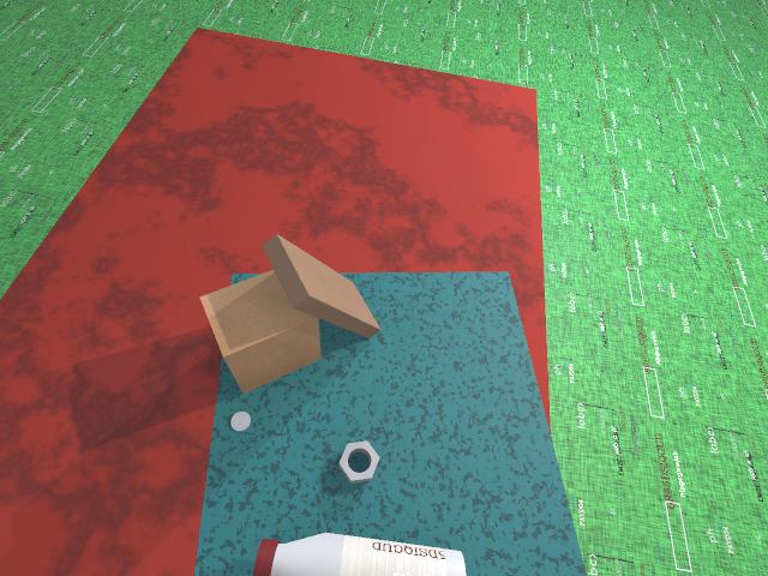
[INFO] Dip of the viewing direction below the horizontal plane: 58 deg
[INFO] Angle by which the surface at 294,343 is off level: 90 deg
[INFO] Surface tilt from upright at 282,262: 60 deg
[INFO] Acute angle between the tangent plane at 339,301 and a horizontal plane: 59 deg
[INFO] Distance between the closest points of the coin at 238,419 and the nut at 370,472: 9.3 cm
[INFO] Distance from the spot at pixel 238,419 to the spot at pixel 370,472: 13.5 cm
